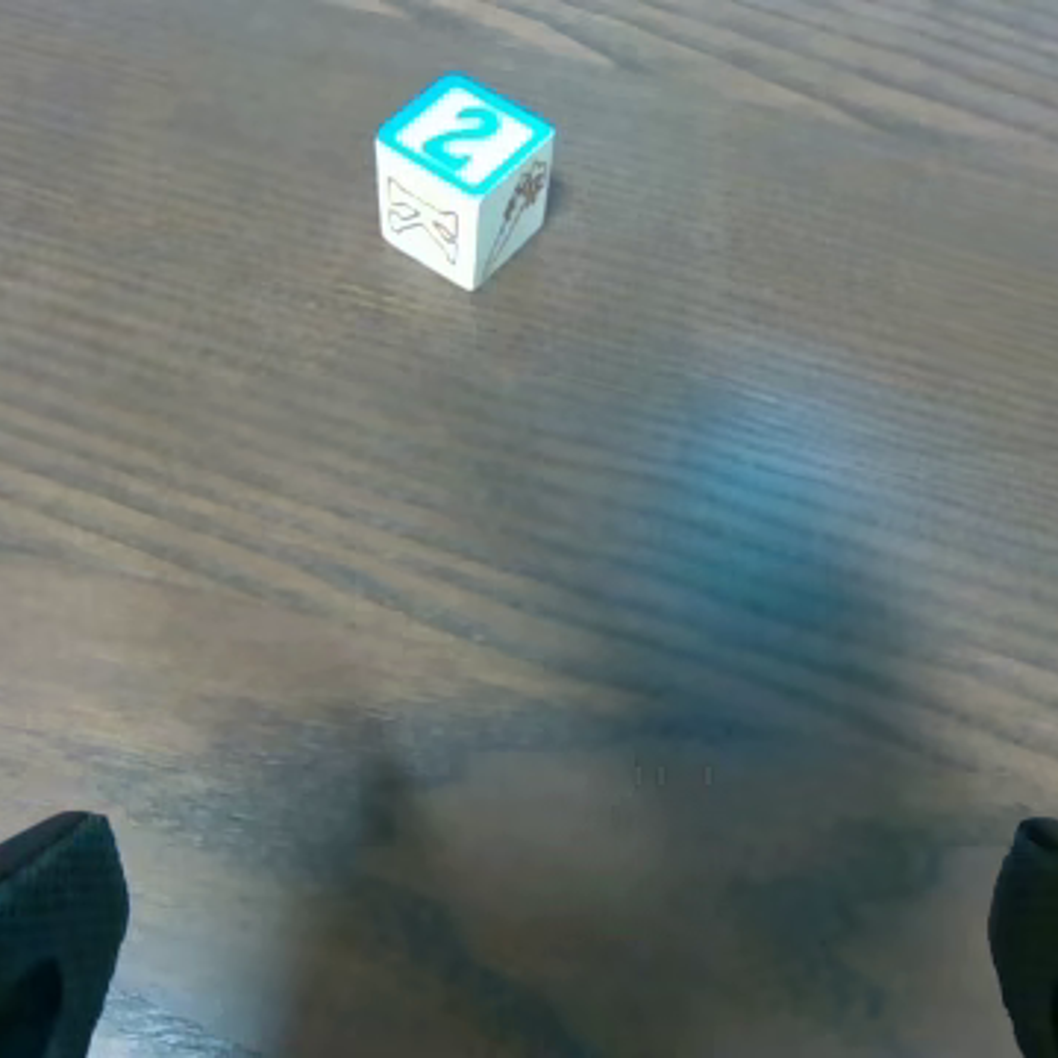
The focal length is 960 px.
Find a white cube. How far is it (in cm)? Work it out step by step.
Position in the image: (462, 148)
Edges: (380, 130), (539, 225)
Apparent size = √((539 − 380)² + (225 − 130)²) = 185 px
Actual size ≈ 4.3 cm
Depth = focal length × actual size ÷ apparent size = 960 × 4.3 ÷ 185 = 22.3 cm
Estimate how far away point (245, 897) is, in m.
0.16
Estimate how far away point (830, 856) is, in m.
0.18
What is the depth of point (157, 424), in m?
0.20
